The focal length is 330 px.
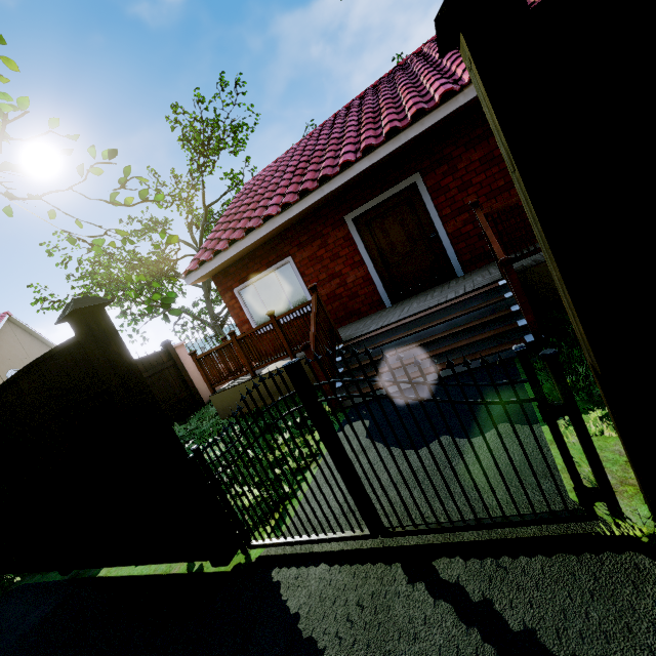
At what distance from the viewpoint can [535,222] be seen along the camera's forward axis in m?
1.43

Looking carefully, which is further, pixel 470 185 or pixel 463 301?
pixel 470 185

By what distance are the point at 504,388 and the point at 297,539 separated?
2481 millimetres

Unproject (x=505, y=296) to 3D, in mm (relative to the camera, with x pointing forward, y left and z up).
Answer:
(4430, -2402, 422)

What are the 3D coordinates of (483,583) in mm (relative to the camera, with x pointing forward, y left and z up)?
(1825, -864, -1423)

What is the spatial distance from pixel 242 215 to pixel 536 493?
898 centimetres

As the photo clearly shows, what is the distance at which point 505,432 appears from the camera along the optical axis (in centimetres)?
284

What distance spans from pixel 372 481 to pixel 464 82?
20.2ft

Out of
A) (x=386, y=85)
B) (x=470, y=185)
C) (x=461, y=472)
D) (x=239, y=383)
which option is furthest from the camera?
(x=386, y=85)

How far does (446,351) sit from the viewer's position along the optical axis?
14.7 feet

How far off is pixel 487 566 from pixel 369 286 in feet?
19.9

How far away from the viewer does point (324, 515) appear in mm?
2535

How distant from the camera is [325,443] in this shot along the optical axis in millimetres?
2309

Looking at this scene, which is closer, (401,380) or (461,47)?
(461,47)

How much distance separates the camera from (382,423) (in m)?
3.99

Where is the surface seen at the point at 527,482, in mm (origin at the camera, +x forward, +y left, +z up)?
(2287, -1390, -1076)

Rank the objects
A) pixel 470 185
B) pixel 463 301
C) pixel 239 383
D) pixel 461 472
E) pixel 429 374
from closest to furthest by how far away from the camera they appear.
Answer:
pixel 461 472 → pixel 429 374 → pixel 463 301 → pixel 470 185 → pixel 239 383

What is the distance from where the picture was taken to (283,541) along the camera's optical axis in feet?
9.08

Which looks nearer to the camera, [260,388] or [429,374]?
[429,374]

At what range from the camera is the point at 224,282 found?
893 cm

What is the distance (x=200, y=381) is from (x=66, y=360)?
7990 millimetres

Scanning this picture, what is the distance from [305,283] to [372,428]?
4807 mm

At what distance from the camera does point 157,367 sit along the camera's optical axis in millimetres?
9516
